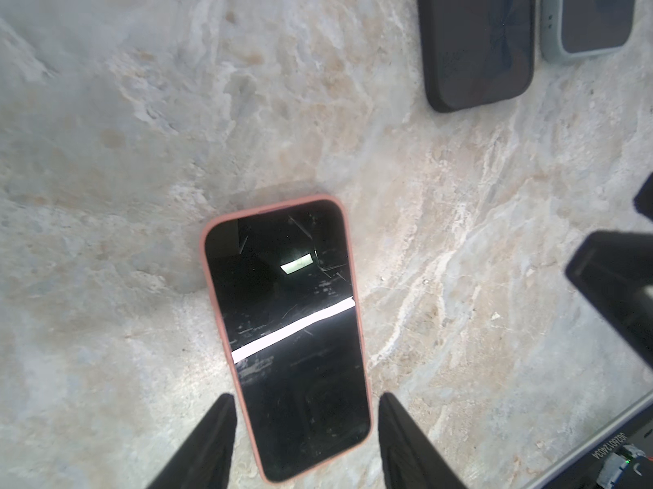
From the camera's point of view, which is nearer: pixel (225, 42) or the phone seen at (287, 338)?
Pixel (225, 42) is in front.
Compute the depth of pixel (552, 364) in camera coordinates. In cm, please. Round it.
26cm, roughly.
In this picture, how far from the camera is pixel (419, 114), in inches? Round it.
6in or so.
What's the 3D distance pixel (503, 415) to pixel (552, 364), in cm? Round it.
About 6cm.
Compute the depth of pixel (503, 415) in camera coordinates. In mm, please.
Approximately 240mm.
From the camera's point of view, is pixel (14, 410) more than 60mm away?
yes
